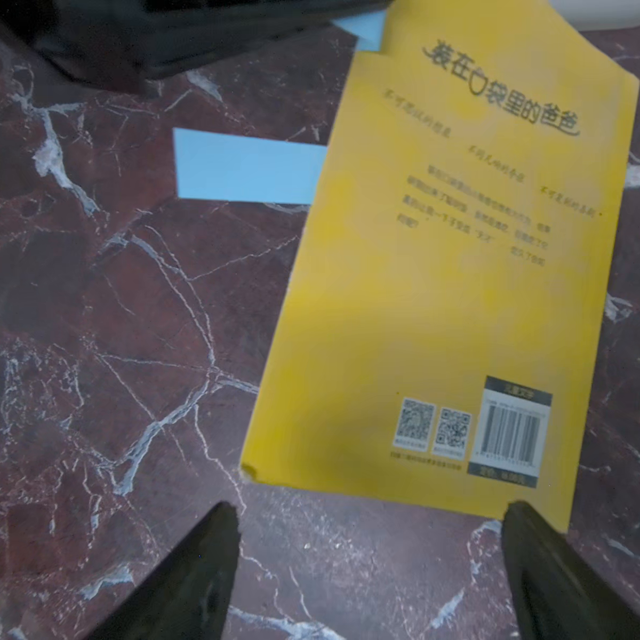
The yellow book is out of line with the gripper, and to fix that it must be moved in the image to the left.
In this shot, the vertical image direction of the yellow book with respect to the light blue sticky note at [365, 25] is down.
